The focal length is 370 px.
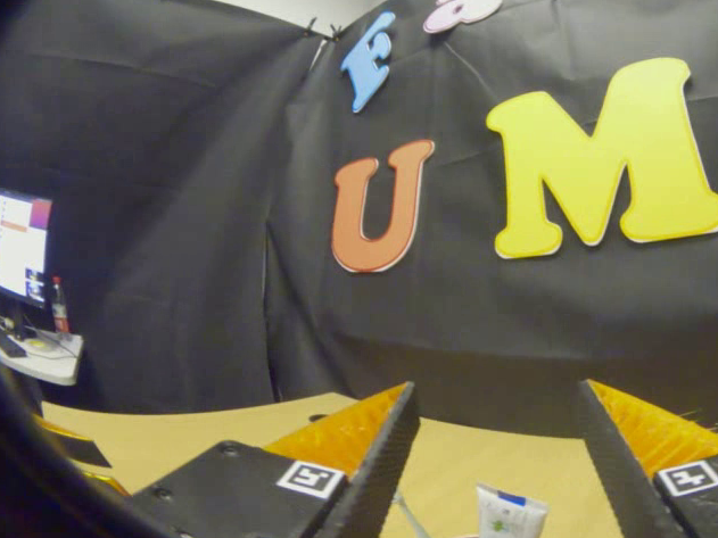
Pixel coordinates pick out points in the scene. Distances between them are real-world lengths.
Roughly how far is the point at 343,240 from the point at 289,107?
0.86 meters

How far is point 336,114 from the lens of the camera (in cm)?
113.0

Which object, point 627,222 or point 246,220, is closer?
point 627,222

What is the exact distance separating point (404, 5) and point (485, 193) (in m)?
0.96

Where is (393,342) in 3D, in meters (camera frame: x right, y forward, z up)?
(0.059, 0.702, -0.162)

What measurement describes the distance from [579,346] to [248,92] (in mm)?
1487

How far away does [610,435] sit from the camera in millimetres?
85

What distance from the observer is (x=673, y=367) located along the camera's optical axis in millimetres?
329

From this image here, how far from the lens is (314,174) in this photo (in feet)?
3.75

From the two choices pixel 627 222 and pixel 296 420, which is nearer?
pixel 627 222

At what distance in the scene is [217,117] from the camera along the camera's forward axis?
1.24m

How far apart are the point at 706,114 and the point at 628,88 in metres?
0.14

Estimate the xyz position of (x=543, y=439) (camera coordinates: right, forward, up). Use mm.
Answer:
(264, 487, -331)

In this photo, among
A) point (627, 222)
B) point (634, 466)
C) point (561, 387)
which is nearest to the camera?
point (634, 466)

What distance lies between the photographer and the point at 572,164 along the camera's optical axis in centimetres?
46.8

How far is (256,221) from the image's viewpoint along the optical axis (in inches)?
50.97

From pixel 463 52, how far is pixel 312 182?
2.086ft

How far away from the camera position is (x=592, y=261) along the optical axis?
43.1 cm

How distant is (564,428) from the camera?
461 millimetres

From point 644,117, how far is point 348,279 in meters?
0.72

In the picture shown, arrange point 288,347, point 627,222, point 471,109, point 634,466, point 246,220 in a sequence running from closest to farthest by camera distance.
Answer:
point 634,466 → point 627,222 → point 471,109 → point 288,347 → point 246,220

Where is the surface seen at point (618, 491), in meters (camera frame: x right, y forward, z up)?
(0.061, 0.067, -0.078)

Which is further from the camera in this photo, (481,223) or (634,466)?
(481,223)
